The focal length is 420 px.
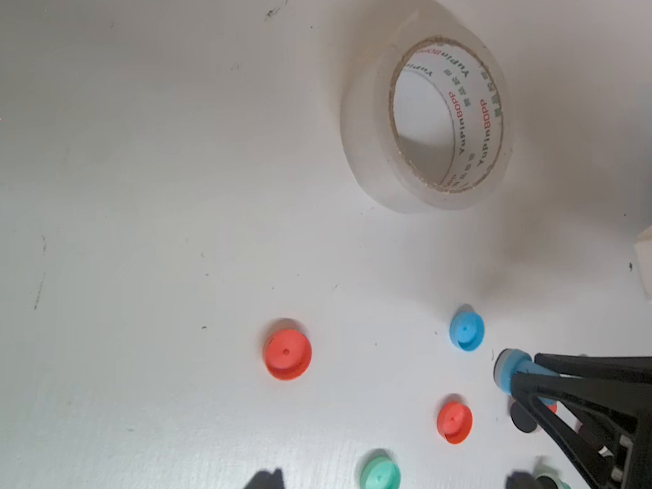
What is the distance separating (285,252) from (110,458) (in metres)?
0.12

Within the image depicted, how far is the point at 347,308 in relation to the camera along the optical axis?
0.26m

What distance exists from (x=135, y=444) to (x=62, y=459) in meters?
0.03

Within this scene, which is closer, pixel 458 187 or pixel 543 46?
pixel 458 187

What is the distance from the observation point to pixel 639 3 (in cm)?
35.6

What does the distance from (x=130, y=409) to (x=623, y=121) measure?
43.0cm

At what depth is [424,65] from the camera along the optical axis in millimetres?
259

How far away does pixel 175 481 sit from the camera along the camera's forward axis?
226 millimetres

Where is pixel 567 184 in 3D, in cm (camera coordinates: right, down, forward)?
(20.3, -4.7, 32.4)

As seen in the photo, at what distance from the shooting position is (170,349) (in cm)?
22.5

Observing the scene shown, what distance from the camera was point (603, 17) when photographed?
1.110ft

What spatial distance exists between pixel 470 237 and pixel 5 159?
0.26m

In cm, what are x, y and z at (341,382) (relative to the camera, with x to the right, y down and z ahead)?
(1.1, 8.0, 25.7)

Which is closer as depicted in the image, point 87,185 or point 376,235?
point 87,185

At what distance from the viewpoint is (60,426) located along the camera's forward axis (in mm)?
211

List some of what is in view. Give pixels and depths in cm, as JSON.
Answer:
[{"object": "tape roll", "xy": [364, 142], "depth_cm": 22.9}]

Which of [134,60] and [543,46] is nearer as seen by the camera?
[134,60]

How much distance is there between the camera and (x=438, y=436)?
0.28 meters
